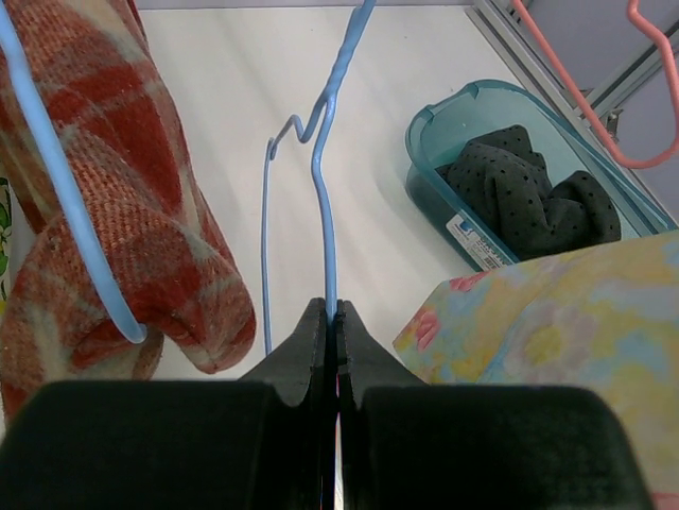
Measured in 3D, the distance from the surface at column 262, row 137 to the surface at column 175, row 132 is 344 mm.
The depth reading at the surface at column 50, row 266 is 109 mm.
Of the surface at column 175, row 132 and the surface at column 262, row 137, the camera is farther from the surface at column 262, row 137.
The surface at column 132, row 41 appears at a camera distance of 173 mm.
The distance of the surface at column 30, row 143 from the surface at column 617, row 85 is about 714 mm.
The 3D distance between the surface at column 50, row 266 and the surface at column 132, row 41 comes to 114 mm.
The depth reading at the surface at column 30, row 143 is 146 mm.
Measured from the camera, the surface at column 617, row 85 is 595 mm away.
